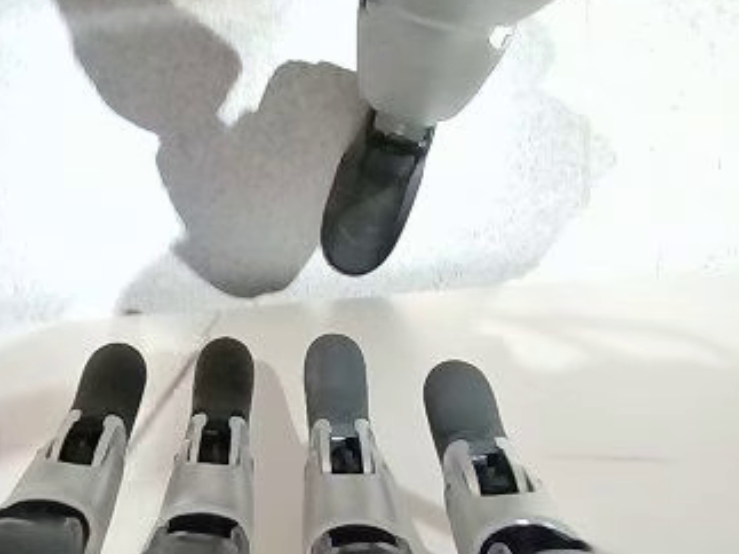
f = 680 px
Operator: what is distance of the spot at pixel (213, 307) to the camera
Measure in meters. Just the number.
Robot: 0.522
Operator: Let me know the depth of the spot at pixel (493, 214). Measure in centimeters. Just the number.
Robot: 55.1
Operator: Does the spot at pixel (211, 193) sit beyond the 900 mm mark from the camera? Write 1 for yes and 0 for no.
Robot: 0
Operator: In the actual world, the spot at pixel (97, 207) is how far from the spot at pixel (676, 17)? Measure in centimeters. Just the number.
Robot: 43.3
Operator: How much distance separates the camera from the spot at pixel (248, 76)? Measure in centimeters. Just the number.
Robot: 52.1
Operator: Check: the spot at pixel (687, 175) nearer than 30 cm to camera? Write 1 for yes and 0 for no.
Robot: 0
